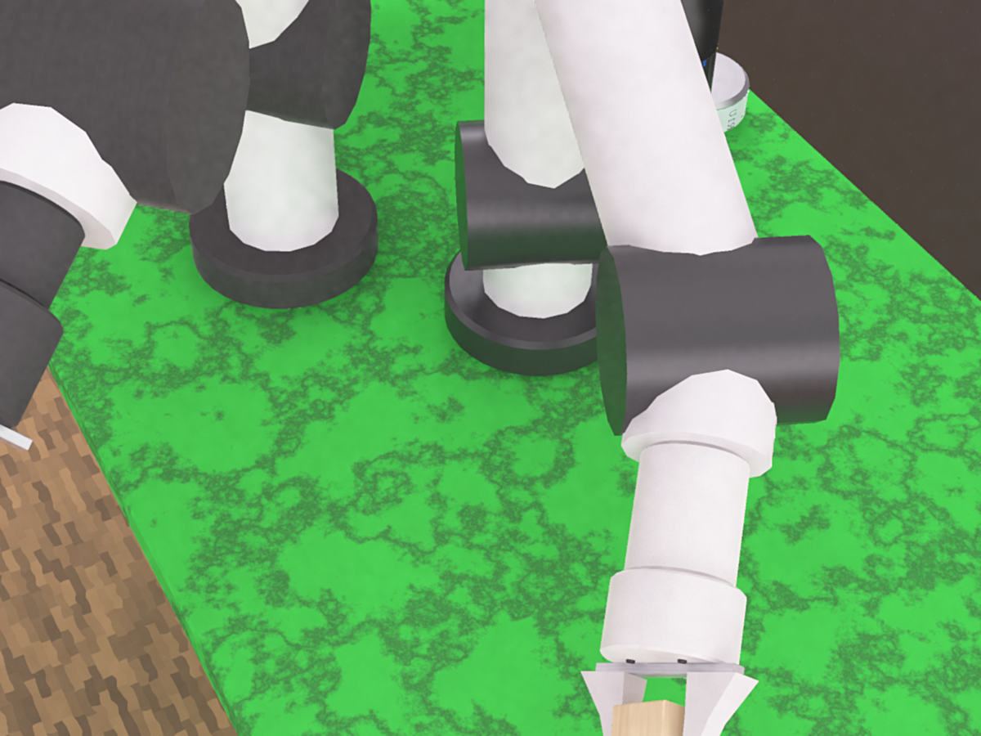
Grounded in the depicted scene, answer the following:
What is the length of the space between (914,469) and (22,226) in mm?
648

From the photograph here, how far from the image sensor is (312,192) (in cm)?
121.3

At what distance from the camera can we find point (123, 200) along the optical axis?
31.34 inches

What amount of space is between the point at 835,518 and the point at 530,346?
0.243 m

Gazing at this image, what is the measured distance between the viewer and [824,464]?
114.9cm

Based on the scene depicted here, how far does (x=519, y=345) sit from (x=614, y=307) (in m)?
0.299

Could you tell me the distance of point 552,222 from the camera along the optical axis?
111.9cm

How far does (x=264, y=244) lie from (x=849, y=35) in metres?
0.769

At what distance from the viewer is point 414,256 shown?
4.236 ft

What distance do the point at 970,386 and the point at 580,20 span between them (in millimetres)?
458

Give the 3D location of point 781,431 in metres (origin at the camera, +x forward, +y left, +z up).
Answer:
(1.170, -0.205, -0.045)

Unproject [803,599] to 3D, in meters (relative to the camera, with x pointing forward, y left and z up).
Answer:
(1.069, -0.201, -0.149)

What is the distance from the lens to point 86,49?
30.16 inches

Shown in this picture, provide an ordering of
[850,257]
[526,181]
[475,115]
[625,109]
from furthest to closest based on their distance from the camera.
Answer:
1. [475,115]
2. [850,257]
3. [526,181]
4. [625,109]

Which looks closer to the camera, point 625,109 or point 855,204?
point 625,109

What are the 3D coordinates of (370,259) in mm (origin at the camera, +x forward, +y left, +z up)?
(1270, 92, 83)

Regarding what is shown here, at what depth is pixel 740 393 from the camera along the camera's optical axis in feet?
2.822

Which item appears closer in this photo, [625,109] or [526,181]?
[625,109]

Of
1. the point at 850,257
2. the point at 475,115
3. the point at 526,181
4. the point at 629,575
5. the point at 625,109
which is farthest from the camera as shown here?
the point at 475,115

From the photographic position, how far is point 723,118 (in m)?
1.388

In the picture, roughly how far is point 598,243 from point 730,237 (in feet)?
0.832

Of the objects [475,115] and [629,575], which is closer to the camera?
[629,575]

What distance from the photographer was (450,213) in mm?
1327
